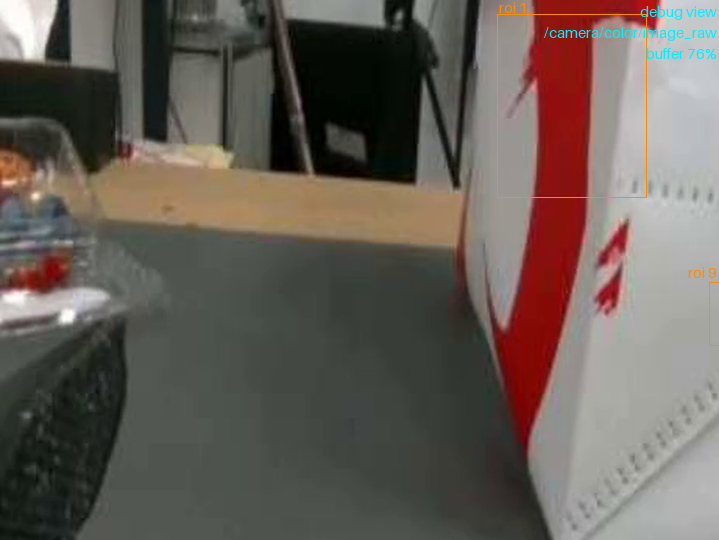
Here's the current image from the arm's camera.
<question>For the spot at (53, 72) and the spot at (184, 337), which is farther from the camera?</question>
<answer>The spot at (53, 72).</answer>
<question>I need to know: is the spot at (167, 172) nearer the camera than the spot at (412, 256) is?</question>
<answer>No.</answer>
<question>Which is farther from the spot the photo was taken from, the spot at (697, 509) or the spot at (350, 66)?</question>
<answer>The spot at (350, 66).</answer>
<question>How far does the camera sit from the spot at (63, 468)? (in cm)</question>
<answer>10 cm.</answer>
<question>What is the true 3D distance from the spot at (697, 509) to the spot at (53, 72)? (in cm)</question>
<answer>65 cm.</answer>
